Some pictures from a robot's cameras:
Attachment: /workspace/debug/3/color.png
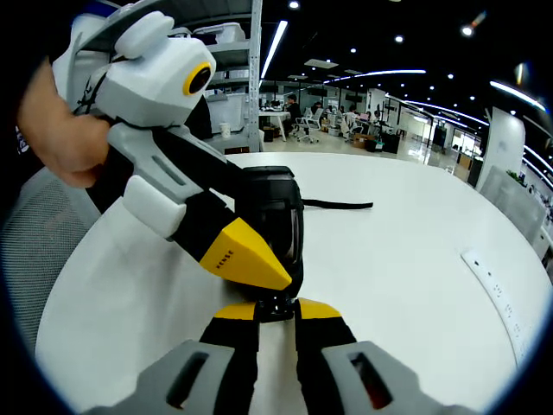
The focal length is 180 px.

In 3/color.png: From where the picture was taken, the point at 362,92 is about 4.75 m away.
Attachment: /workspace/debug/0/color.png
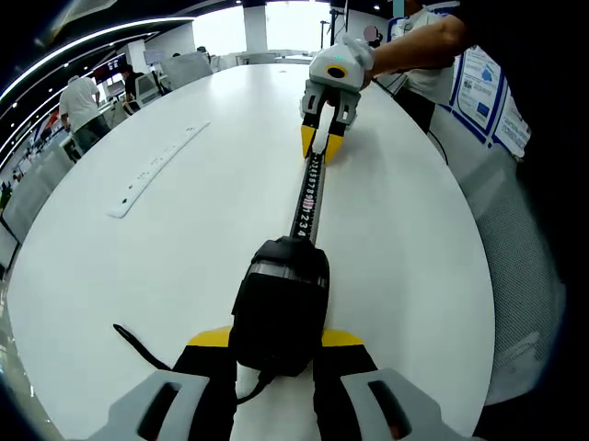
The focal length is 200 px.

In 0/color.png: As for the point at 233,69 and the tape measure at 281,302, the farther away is the point at 233,69.
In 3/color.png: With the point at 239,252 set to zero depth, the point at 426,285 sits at 0.05 m.
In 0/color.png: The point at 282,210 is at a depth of 0.22 m.
